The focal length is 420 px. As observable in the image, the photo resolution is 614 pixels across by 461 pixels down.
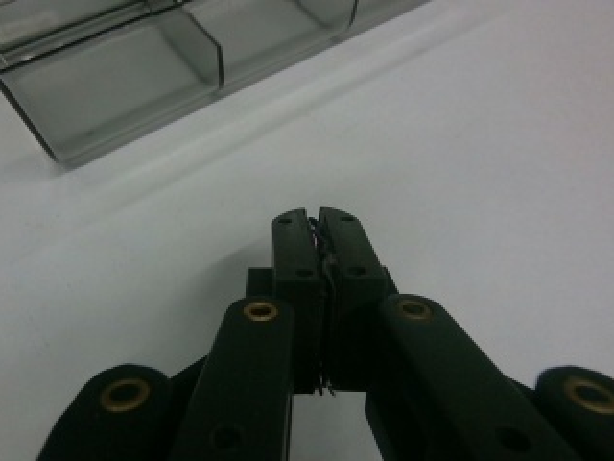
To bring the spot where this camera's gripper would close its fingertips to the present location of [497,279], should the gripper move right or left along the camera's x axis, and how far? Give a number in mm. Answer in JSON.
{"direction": "right", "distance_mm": 58}

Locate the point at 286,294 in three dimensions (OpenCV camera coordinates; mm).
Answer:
(-4, 12, 78)

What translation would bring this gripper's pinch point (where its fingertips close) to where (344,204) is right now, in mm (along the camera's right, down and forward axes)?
(12, -16, 26)

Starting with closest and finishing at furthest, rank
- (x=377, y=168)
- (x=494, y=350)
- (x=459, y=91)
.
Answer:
(x=494, y=350)
(x=377, y=168)
(x=459, y=91)

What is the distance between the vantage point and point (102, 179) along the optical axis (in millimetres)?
136

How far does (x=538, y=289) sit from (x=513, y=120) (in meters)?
0.068

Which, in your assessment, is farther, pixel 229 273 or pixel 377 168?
pixel 377 168

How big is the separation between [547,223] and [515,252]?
17 mm

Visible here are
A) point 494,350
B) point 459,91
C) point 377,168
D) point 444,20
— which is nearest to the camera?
point 494,350

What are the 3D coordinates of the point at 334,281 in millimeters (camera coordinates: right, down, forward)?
(5, 10, 80)

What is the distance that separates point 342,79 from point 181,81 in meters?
0.063

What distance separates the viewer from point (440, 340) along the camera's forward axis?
67mm

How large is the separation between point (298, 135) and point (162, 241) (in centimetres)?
6.2

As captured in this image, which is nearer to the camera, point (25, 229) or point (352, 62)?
point (25, 229)

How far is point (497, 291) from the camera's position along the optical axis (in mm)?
130

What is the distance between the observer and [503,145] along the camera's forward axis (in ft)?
0.517

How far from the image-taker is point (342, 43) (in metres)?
0.176

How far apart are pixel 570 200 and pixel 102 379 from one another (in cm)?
15.2

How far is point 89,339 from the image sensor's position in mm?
111

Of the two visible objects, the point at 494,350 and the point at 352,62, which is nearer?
the point at 494,350

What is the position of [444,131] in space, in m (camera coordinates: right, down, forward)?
(0.050, -0.037, 0.158)

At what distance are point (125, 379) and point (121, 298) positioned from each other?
0.066 m

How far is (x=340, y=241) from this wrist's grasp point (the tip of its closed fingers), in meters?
0.025

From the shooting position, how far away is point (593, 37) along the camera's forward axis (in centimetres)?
19.1

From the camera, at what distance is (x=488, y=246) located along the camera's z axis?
137 mm

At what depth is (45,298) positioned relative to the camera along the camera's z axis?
115mm

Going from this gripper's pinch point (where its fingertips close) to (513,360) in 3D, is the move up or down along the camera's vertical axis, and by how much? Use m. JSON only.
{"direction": "down", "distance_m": 0.028}
